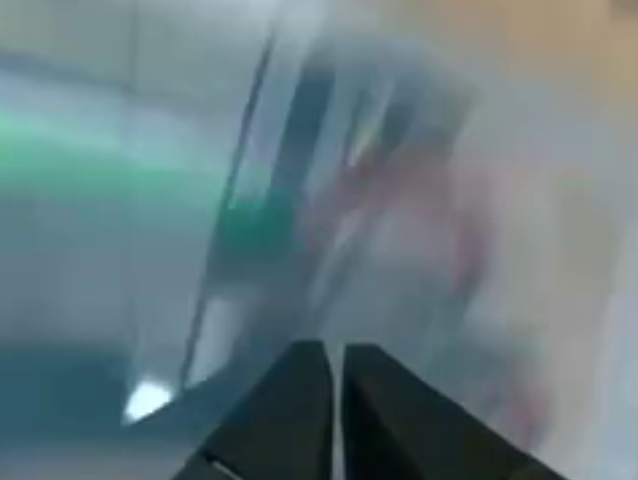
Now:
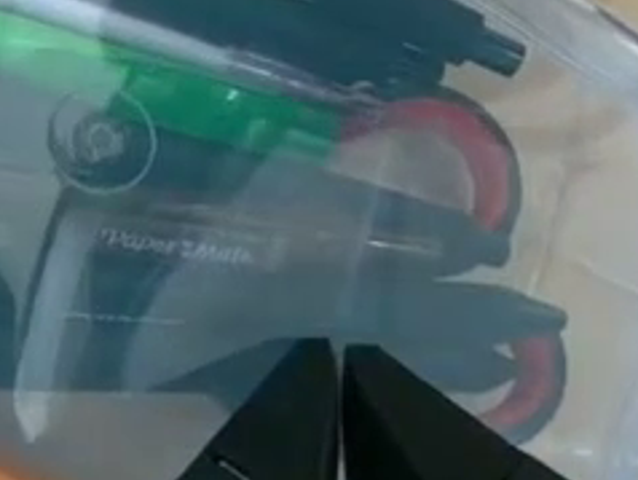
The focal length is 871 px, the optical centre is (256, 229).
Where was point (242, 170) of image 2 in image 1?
hidden
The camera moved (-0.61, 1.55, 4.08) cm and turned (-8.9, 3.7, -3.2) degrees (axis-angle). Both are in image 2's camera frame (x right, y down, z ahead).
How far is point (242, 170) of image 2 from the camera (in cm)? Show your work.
Match in image 1: hidden, so can't triangulate
Estimated depth ≈ 14.0 cm
